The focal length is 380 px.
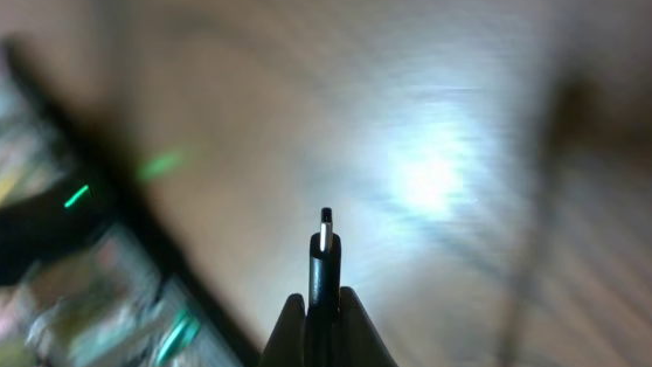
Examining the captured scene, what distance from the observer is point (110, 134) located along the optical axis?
0.307 metres

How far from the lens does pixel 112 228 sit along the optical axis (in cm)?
31.6

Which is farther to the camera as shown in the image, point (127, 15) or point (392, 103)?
point (127, 15)

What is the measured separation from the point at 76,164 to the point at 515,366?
351 mm

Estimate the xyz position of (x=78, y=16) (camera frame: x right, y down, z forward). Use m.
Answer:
(-0.178, -0.120, 0.263)

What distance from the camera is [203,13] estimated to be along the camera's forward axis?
18.1 cm

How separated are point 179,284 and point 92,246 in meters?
0.079

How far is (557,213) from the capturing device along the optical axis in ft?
0.388

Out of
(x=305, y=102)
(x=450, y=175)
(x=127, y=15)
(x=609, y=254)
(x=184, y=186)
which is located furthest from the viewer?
(x=184, y=186)

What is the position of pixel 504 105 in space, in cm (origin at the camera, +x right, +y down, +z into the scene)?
(5.3, -2.3, 11.6)

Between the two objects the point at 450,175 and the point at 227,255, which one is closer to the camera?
the point at 450,175

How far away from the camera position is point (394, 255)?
165mm

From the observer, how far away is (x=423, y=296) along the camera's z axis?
16.3 cm

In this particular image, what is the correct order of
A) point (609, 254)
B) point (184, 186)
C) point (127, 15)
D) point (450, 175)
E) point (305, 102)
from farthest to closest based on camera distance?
point (184, 186) → point (127, 15) → point (305, 102) → point (450, 175) → point (609, 254)

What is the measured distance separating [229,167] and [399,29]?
127 millimetres

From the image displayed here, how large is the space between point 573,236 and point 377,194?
0.068 m

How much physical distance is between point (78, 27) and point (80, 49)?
19 mm

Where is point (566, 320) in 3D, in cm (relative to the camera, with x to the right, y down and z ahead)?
(8.0, 4.6, 13.0)

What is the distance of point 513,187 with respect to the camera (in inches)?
4.86

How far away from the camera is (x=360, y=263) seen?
7.09 inches

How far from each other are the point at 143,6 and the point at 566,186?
0.733 feet

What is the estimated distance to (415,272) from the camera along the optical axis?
16.1cm

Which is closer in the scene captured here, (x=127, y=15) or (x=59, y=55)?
(x=127, y=15)
